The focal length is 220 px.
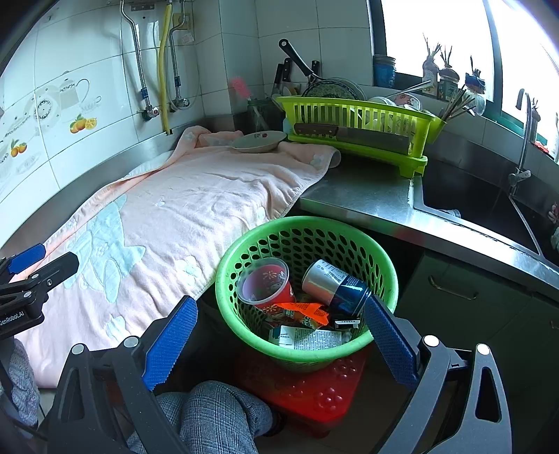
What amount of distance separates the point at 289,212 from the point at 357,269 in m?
0.173

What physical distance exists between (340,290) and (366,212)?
146mm

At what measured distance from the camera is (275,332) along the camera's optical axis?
0.310 meters

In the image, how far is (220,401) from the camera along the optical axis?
0.241 metres

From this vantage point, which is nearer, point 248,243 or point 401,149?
point 248,243

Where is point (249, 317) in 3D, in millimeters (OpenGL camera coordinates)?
(-50, -136, -347)

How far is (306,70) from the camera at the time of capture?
0.463 meters

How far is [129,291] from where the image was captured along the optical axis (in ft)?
0.793

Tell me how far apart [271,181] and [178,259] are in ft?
0.804

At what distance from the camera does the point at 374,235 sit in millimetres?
373

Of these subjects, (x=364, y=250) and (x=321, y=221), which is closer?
(x=364, y=250)

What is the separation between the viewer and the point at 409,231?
1.060 ft

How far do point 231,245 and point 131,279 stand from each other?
175 millimetres

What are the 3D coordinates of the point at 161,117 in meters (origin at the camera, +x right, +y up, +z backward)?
(-0.428, 0.442, -0.612)

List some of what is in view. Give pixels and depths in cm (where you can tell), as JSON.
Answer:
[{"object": "orange wrapper", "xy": [302, 310], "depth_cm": 29.4}, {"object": "green plastic basket", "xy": [244, 254], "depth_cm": 37.0}, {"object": "red stool", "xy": [314, 394], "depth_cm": 35.5}, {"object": "sink", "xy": [471, 203]}, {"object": "red cup", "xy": [267, 288], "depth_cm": 36.5}, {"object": "paper packet", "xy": [310, 339], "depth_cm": 29.7}]

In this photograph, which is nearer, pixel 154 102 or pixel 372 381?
pixel 372 381

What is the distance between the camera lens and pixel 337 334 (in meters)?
0.311

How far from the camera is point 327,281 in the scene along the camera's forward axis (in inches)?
13.17
